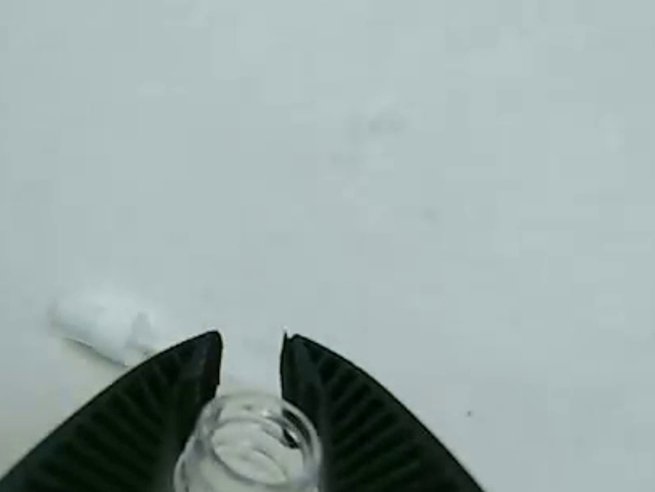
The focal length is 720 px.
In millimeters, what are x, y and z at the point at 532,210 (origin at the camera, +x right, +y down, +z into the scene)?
(84, -14, 305)

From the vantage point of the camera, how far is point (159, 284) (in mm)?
315

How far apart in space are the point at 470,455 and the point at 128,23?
0.249 m

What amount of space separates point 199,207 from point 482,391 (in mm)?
145

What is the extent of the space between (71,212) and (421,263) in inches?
6.33

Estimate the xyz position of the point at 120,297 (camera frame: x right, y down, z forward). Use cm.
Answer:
(-9.2, 2.3, 31.7)

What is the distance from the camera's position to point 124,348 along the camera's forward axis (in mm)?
310

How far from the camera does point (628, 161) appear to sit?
0.305m

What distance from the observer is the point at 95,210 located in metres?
0.326

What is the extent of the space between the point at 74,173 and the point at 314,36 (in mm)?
127

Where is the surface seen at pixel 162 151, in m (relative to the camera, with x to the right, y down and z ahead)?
(-0.075, -0.043, 0.328)

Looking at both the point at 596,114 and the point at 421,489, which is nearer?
the point at 421,489

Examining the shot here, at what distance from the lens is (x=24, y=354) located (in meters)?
0.317

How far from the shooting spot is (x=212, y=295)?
31.2 cm

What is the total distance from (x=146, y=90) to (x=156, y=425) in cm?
25.4

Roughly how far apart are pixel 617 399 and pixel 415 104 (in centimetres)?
14.6

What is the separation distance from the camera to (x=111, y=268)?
32.0cm

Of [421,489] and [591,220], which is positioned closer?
[421,489]

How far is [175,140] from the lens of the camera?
1.079 ft

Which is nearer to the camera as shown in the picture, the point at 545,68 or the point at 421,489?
the point at 421,489

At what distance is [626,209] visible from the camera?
0.988 ft
